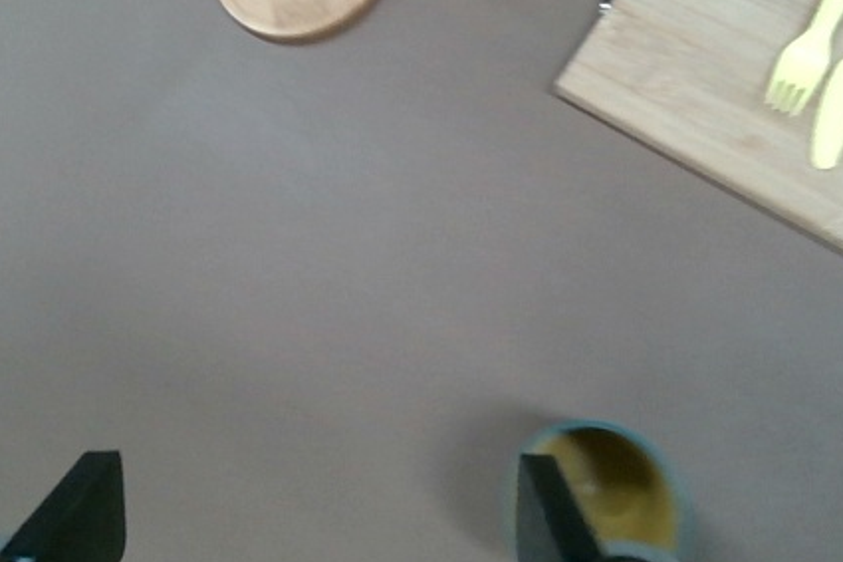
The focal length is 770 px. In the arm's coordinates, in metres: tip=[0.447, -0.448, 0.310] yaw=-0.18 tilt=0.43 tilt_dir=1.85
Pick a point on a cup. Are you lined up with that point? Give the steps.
Cup: pixel (609, 487)
Going straight down, the gripper lands at: (461, 466)
Offset right in the picture ~ 0.086 m
Offset up in the picture ~ -0.012 m
Picture right, in the arm's axes = (cos(yaw), sin(yaw)) = (cos(-0.18), sin(-0.18)) = (0.984, -0.179)
Picture up, in the arm's axes = (-sin(yaw), cos(yaw)) = (0.179, 0.984)
Move = offset right * picture right + offset up * picture up = 0.086 * (0.984, -0.179) + (-0.012) * (0.179, 0.984) = (0.082, -0.027) m
Target = tip + move = (0.447, -0.448) + (0.082, -0.027) = (0.529, -0.475) m
Distance to move = sqrt(0.082**2 + (-0.027)**2) = 0.086 m
Lined up (within 0.02 m)? 0.086 >= 0.02, so no
